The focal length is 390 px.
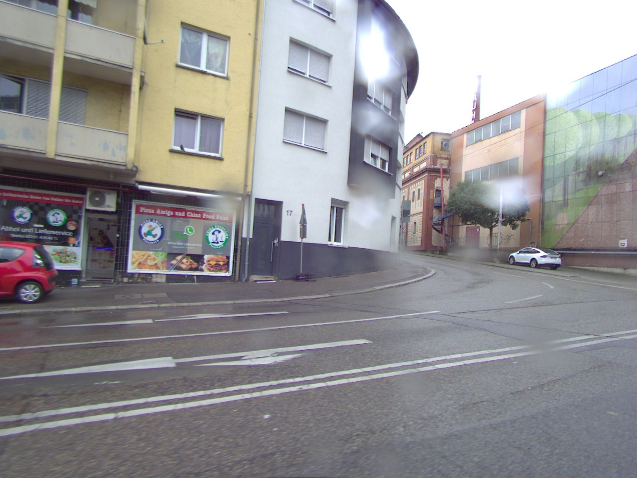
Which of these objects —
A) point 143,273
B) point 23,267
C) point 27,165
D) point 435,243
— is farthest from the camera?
point 435,243

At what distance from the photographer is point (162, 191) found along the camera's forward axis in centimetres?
1361

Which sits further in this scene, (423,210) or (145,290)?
(423,210)

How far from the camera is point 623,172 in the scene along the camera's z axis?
34172 millimetres

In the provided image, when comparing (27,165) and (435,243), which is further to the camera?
(435,243)

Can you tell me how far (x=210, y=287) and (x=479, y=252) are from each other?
3437cm

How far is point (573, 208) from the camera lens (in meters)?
38.4

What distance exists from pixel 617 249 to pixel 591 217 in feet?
13.0

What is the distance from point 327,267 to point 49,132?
36.3ft

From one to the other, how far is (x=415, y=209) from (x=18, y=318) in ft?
179

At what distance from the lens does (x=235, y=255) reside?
588 inches

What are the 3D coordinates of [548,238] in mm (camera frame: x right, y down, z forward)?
(23487, -73, 40845)

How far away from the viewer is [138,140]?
13084 millimetres

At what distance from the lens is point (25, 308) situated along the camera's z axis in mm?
8704

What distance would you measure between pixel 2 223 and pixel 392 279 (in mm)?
14845

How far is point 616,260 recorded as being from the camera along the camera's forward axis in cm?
3413

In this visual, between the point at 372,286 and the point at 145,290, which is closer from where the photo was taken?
the point at 145,290

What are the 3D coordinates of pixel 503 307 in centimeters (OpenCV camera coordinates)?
(452, 161, 971)

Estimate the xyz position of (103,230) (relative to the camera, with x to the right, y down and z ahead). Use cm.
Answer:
(-977, -39, 1749)

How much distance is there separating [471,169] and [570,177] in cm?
1442

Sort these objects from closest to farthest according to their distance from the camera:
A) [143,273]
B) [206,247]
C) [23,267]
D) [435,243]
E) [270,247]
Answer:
[23,267], [143,273], [206,247], [270,247], [435,243]

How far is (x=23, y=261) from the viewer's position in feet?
30.9

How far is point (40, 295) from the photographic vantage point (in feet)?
33.3
